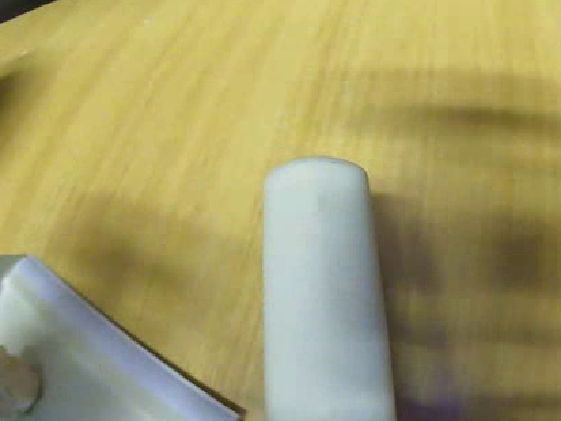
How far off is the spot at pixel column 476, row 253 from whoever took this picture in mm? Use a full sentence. Looking through the camera, the spot at pixel column 476, row 253 is about 204 mm away.
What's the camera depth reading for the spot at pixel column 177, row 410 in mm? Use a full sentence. The distance from the camera to the spot at pixel column 177, row 410 is 194 mm.
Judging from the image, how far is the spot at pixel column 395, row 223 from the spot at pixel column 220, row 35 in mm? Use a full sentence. The vector from the spot at pixel column 395, row 223 to the spot at pixel column 220, row 35 has a length of 244 mm.
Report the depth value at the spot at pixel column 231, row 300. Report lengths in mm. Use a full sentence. The camera's distance to the spot at pixel column 231, row 300 comes out to 229 mm.
